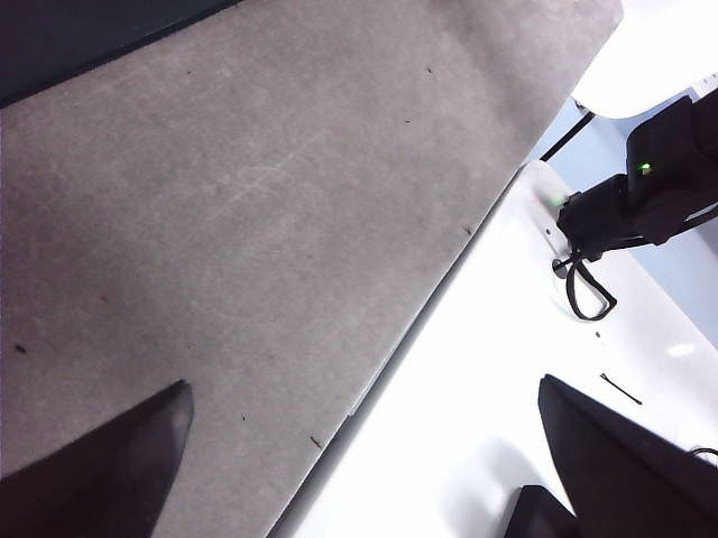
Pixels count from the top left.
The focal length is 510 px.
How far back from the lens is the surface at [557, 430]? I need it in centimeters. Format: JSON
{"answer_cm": 11.0}
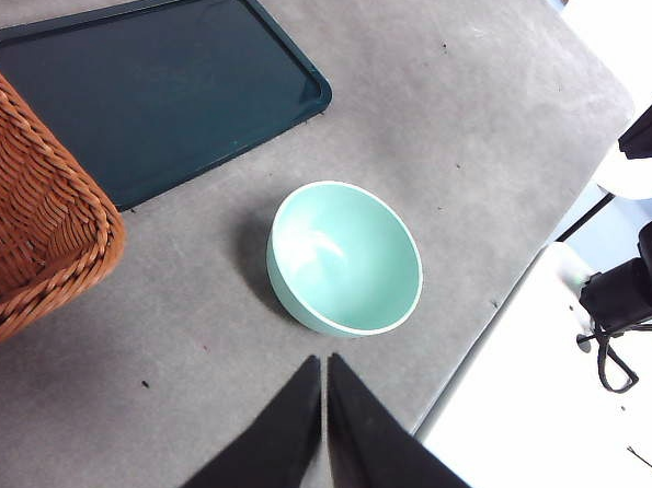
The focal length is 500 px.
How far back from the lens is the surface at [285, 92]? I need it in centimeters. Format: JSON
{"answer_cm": 47.6}
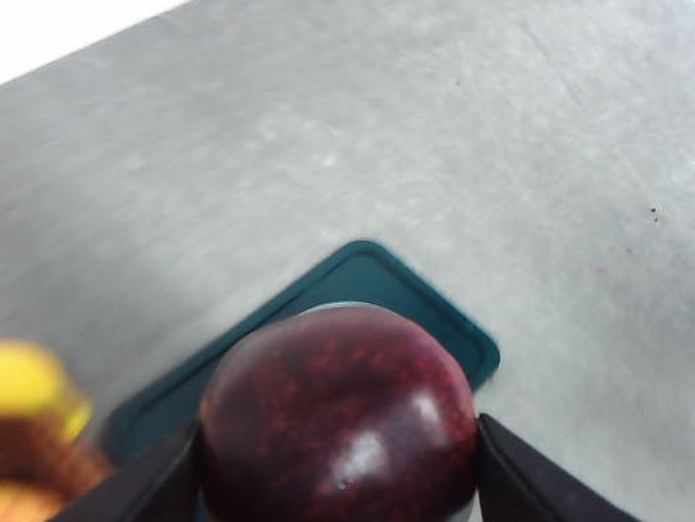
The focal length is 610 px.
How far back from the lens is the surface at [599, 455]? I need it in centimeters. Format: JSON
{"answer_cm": 44.9}
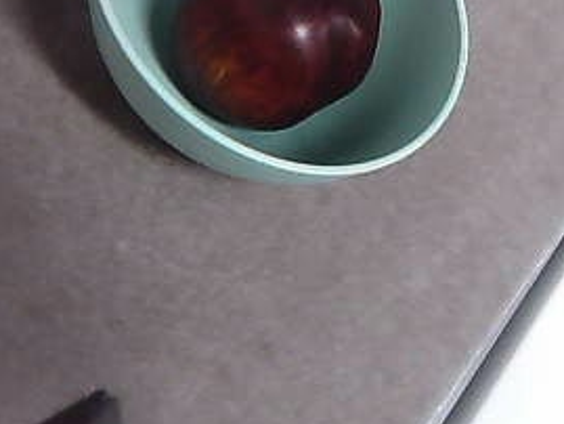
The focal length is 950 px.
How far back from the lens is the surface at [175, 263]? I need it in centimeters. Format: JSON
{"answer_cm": 30.8}
